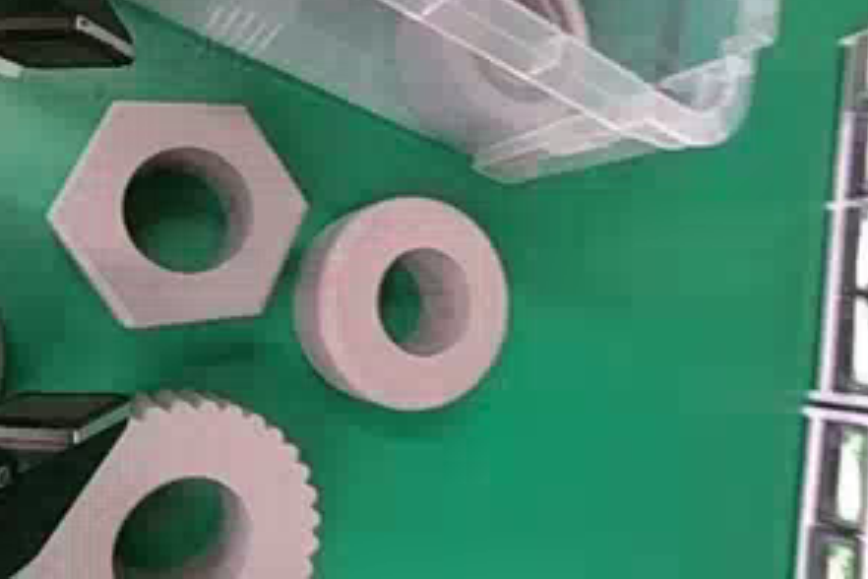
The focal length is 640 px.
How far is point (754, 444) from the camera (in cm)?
46.6
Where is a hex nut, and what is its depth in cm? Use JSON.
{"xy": [202, 140], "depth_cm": 25.5}
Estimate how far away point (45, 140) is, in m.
0.271
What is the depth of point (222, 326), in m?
0.298
